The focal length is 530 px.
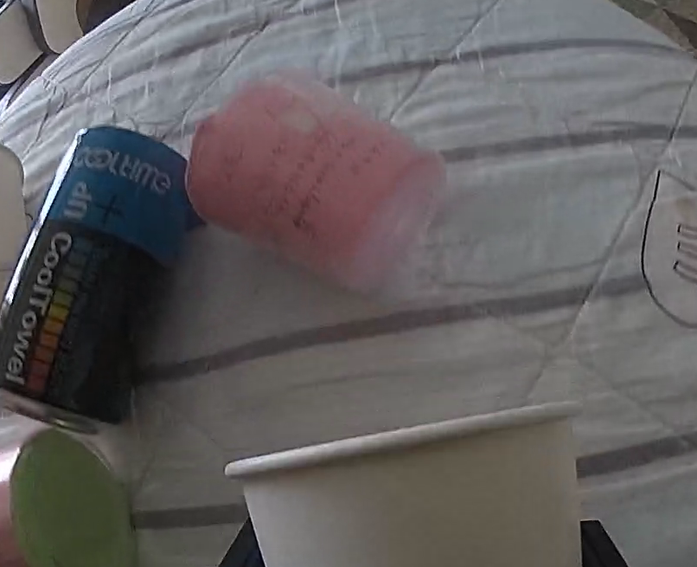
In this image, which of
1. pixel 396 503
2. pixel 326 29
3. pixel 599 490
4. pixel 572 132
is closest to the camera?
pixel 396 503

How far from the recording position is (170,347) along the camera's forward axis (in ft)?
0.70

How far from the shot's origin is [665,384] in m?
0.16

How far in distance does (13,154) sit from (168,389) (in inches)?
6.99

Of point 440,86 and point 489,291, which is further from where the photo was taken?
point 440,86

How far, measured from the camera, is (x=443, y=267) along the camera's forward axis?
0.20m

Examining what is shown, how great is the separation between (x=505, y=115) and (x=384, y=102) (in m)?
0.05

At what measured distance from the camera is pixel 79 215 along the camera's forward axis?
7.08 inches

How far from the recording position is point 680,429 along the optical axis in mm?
150

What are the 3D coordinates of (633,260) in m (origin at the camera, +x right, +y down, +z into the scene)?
(0.104, -0.012, 0.178)

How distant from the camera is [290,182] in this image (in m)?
0.16

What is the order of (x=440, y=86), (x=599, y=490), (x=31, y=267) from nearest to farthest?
(x=599, y=490) < (x=31, y=267) < (x=440, y=86)

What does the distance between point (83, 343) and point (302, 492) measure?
0.13m

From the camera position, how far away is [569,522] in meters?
0.08

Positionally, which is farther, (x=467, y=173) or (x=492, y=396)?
(x=467, y=173)

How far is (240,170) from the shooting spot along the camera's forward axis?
0.17 meters

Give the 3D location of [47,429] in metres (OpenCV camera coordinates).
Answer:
(-0.111, 0.046, 0.166)

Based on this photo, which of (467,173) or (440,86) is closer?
(467,173)

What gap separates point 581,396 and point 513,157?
10.0 cm

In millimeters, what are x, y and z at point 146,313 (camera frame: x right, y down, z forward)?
(-81, 9, 204)

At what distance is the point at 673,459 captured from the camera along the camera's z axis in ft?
0.48

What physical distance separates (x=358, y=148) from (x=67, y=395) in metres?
0.13

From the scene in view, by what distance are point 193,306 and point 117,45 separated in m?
0.23
